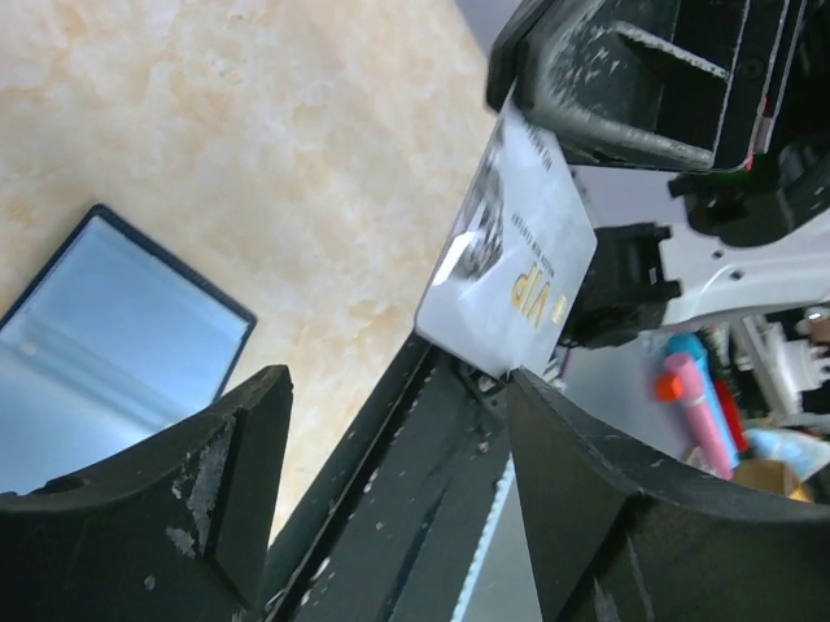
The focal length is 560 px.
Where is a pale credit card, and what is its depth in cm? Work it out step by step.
Position in the image: (505, 284)
Opposite edges: (471, 363), (561, 151)
Size in pixels = √((561 - 471)² + (363 - 151)²) = 230 px
True size ≈ 5.3 cm
Depth = focal length · true size / size in pixels = 560 · 5.3 / 230 = 12.9 cm
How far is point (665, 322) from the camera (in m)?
0.41
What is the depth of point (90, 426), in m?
0.25
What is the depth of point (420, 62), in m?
0.53
